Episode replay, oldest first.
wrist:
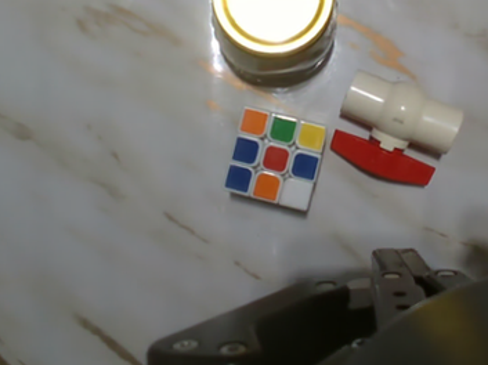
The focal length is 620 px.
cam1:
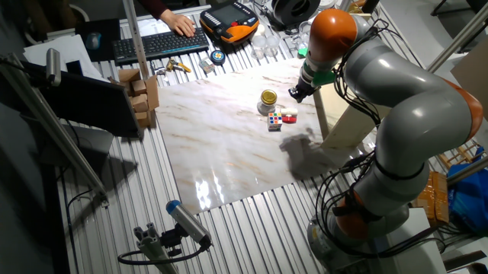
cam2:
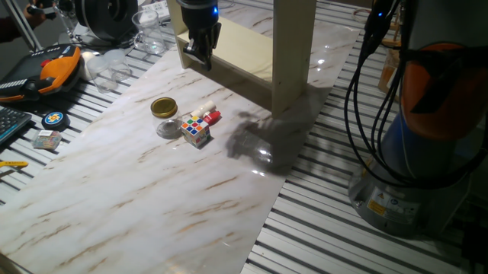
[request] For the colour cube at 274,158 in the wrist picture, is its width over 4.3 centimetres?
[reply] Yes
